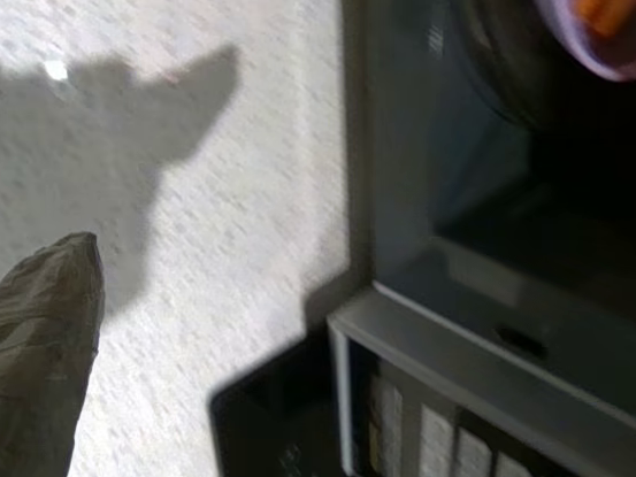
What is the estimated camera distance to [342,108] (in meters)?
0.34

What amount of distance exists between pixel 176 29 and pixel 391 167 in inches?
4.24

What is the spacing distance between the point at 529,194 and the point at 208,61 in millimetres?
153

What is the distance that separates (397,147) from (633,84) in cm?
11.6

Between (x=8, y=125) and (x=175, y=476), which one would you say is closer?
(x=8, y=125)

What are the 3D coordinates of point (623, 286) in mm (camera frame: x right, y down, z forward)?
(116, 19, 284)

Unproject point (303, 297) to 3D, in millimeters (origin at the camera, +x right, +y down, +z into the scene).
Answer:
(-8, 30, 372)

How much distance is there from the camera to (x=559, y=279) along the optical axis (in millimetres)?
291

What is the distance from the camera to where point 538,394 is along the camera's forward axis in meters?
0.30

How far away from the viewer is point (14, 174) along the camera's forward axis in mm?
244

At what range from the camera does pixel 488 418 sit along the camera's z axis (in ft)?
0.98

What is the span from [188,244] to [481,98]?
132 mm

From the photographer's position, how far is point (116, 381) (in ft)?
1.00

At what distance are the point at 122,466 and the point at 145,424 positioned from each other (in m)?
0.02

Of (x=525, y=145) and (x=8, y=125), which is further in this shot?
(x=525, y=145)

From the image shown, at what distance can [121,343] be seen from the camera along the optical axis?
0.982ft

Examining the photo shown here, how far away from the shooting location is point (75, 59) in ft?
0.81

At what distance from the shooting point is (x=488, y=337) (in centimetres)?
31.9

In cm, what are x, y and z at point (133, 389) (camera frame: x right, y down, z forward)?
(-7.8, 6.4, 31.2)

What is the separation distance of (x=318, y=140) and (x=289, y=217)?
37 mm
